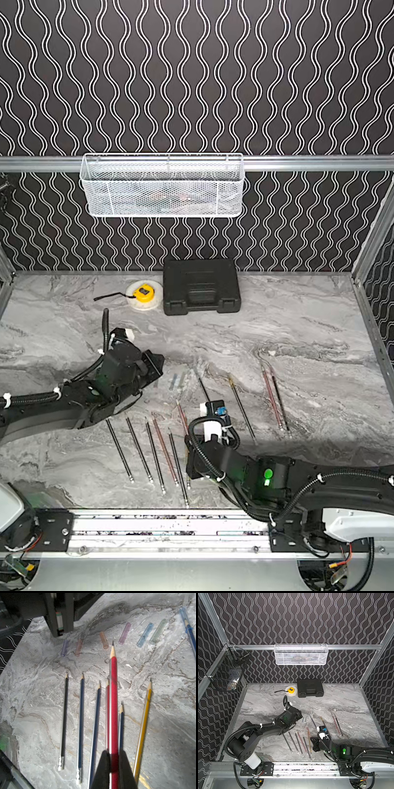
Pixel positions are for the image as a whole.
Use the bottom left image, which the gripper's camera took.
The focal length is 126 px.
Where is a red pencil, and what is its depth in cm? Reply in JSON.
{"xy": [113, 693], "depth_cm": 11.0}
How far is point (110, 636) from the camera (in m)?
0.286
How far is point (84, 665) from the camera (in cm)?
29.0
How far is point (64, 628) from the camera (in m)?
0.166
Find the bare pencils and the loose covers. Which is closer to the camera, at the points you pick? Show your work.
Bare pencils: at (80, 713), depth ≈ 23.6 cm
Loose covers: at (124, 633), depth ≈ 26.2 cm
Compare the depths: 23.6 < 26.2
Closer: bare pencils
